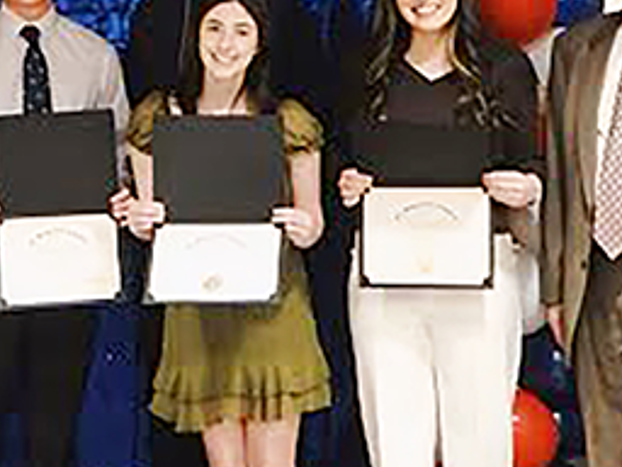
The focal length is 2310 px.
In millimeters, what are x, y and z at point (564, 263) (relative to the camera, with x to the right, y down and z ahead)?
(550, 66, 5130)

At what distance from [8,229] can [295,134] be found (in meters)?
0.66

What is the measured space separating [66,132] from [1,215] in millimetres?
233

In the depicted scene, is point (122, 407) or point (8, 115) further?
point (122, 407)

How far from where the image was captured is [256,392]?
514cm

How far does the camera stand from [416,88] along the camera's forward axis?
16.5 ft

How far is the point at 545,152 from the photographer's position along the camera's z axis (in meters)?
5.21

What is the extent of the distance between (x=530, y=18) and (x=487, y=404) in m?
0.90

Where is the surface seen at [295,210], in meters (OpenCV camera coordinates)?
(-0.03, -0.05, 5.07)

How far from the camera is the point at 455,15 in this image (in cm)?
498

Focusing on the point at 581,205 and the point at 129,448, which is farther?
the point at 129,448

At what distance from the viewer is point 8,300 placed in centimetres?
501

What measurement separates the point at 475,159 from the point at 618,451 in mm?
743

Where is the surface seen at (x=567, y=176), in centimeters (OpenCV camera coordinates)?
(55, -12, 512)

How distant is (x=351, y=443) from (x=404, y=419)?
34.6 inches

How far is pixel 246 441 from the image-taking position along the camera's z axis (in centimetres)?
526

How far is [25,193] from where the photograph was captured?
16.4ft

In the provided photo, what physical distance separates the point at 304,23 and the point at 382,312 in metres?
0.89

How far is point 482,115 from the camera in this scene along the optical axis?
502cm

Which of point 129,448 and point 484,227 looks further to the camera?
point 129,448

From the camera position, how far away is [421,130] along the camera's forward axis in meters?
4.97
